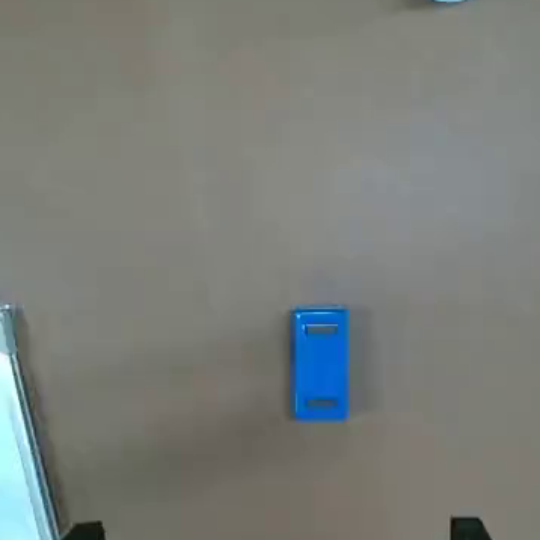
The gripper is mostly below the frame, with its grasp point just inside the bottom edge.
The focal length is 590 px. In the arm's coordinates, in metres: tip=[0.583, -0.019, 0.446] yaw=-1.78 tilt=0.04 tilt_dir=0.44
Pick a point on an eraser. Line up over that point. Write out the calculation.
Eraser: at (317, 362)
Where the gripper would land: (319, 340)
Offset right in the picture ≈ -0.002 m
Offset up in the picture ≈ -0.022 m
Picture right, in the arm's axes = (cos(yaw), sin(yaw)) = (cos(-1.78), sin(-1.78)) = (-0.208, -0.978)
Picture up, in the arm's axes = (-sin(yaw), cos(yaw)) = (0.978, -0.208)
Move = offset right · picture right + offset up · picture up = -0.002 · (-0.208, -0.978) + (-0.022) · (0.978, -0.208) = (-0.021, 0.007) m
Goal = tip + move = (0.583, -0.019) + (-0.021, 0.007) = (0.562, -0.012) m
Distance to move = √((-0.021)² + 0.007²) = 0.022 m
Lined up already (within 0.02 m)? 0.022 ≥ 0.02, so no
